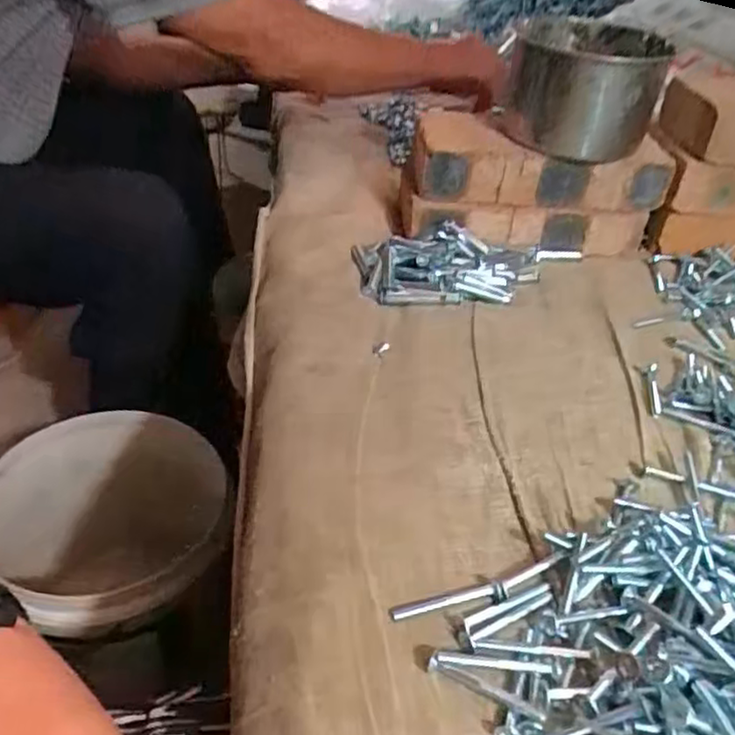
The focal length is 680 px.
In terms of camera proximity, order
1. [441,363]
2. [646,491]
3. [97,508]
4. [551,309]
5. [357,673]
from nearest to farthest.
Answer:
[357,673], [646,491], [441,363], [551,309], [97,508]

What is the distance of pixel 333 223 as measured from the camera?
2.259ft

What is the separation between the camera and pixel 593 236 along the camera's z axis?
2.175 ft

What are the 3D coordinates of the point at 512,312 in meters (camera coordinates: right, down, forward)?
(0.124, -0.047, 0.577)

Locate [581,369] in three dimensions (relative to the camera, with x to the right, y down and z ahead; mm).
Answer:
(162, 1, 512)

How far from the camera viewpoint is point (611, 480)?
0.413 meters

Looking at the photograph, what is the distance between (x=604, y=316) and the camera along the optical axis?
0.592 meters

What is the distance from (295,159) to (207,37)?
0.165 metres

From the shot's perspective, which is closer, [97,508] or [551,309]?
[551,309]

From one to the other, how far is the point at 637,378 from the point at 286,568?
304mm

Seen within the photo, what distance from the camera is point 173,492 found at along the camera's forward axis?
0.893 metres

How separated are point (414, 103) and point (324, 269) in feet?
1.400

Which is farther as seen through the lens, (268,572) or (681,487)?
(681,487)

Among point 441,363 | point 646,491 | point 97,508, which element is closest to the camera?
point 646,491

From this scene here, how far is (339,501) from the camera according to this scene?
1.300ft

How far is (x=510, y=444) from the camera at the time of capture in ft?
1.415

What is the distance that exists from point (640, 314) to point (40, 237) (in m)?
0.723

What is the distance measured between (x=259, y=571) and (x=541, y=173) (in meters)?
0.439

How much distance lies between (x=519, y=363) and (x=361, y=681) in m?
0.269

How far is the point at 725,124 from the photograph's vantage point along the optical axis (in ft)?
1.956

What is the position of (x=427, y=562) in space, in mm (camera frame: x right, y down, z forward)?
(32, 105, 365)

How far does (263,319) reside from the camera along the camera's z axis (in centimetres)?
55.8
